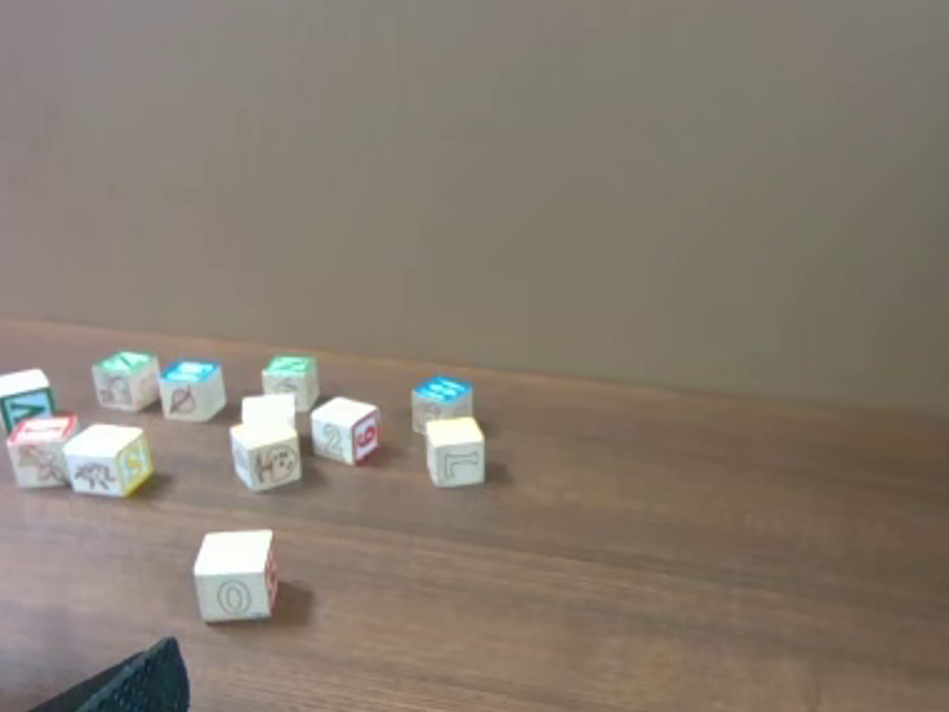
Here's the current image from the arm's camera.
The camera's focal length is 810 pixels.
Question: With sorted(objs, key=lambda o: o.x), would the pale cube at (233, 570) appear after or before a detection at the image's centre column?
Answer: before

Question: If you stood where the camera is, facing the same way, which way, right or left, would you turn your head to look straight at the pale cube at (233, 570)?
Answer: left

